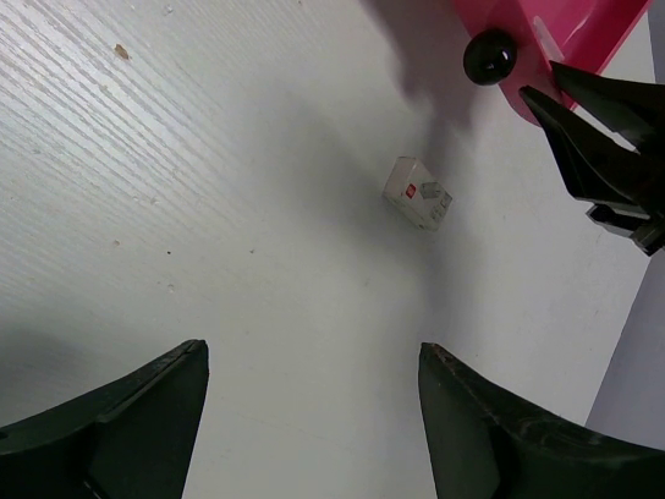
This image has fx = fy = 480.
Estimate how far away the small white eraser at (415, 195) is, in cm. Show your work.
Actual size ~ 3.2 cm
Edge pixels: (400, 211), (433, 178)
Size in pixels = sqrt((433 - 400)**2 + (211 - 178)**2) = 47 px
Depth = focal length * actual size / size in pixels = 480 * 3.2 / 47 = 32.7 cm
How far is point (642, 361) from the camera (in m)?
0.821
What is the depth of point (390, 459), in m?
0.409
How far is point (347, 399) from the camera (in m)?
0.351
